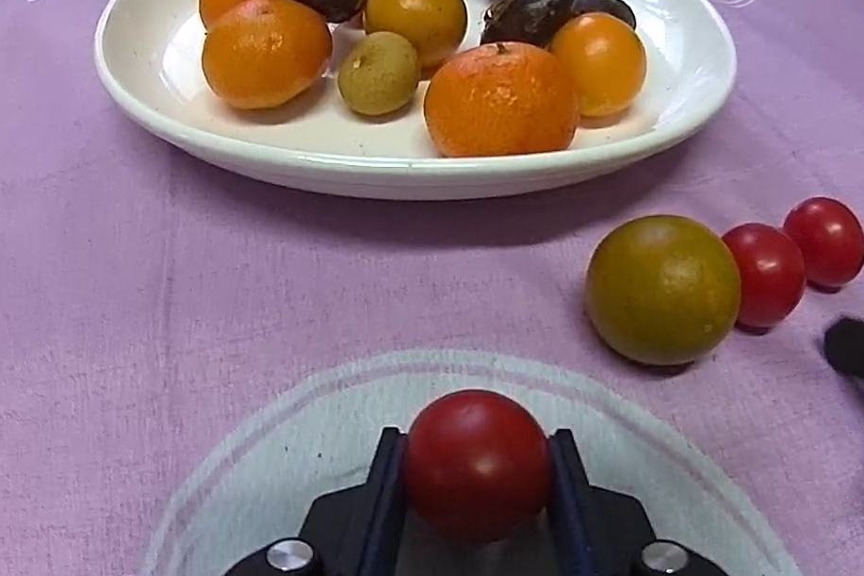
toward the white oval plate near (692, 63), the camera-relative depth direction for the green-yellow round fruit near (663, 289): farther
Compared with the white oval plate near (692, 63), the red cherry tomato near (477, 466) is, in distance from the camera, closer.
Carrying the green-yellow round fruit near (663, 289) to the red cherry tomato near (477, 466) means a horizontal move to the left in the frame.
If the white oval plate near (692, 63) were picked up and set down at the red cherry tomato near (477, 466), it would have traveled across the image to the left.
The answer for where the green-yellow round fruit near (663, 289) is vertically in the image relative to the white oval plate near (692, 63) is down.
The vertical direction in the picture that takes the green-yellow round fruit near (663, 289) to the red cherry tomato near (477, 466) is down.
